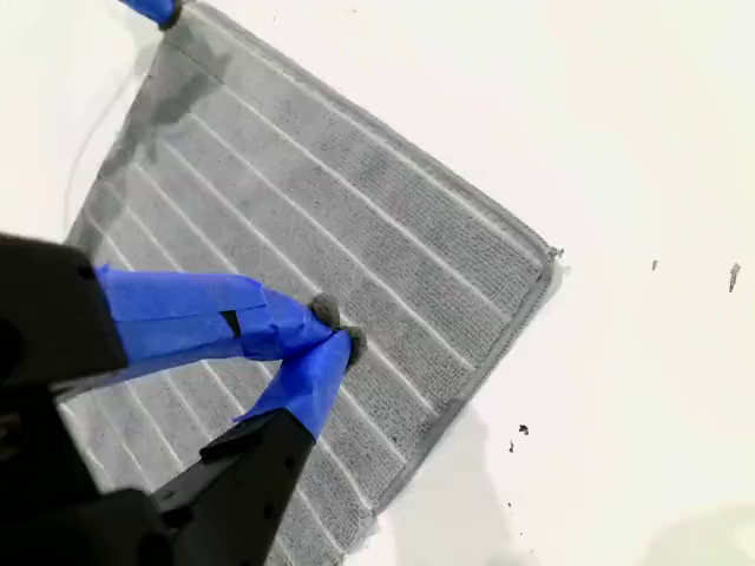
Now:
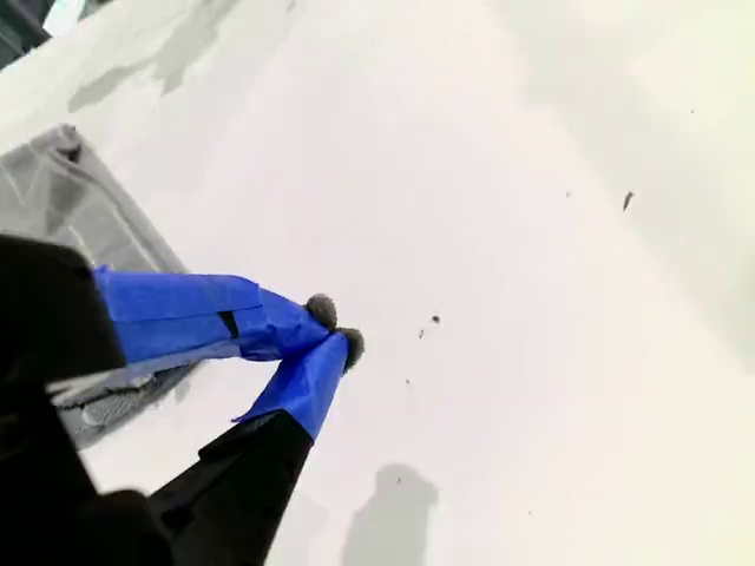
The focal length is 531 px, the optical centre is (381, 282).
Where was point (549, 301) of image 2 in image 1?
[648, 422]
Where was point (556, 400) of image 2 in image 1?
[668, 536]
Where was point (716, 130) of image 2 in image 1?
out of view
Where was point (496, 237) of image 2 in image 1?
[577, 338]
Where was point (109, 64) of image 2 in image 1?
[88, 88]
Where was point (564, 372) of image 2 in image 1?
[674, 505]
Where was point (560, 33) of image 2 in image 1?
[619, 49]
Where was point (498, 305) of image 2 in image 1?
[591, 423]
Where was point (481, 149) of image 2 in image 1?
[542, 219]
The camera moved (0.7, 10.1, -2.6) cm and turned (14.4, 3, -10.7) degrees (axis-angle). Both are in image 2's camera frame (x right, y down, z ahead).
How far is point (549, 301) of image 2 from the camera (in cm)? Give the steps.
In image 1: (648, 422)
Lens distortion: small
Without the rotation = (648, 422) rotated by (-14.4, -3, 10.7) degrees = (597, 624)
Disparity in y = 624 - 301 = 323 px
Pixels from centre = 624 - 282 = 342 px
Depth = (focal length * move down - pixels from centre * move ahead) / disparity = (531 * 10.1 - 342 * (-2.6)) / 323 = (5363.1 - (-889.2)) / 323 = 6252.3 / 323 = 19.4 cm
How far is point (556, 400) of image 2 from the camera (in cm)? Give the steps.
In image 1: (668, 536)
Lens distortion: small
Without the rotation = (668, 536) rotated by (-14.4, -3, 10.7) degrees = (609, 775)
Disparity in y = 775 - 400 = 375 px
Pixels from centre = 775 - 282 = 493 px
Depth = (focal length * move down - pixels from centre * move ahead) / disparity = (531 * 10.1 - 493 * (-2.6)) / 375 = (5363.1 - (-1281.8)) / 375 = 6644.9 / 375 = 17.7 cm
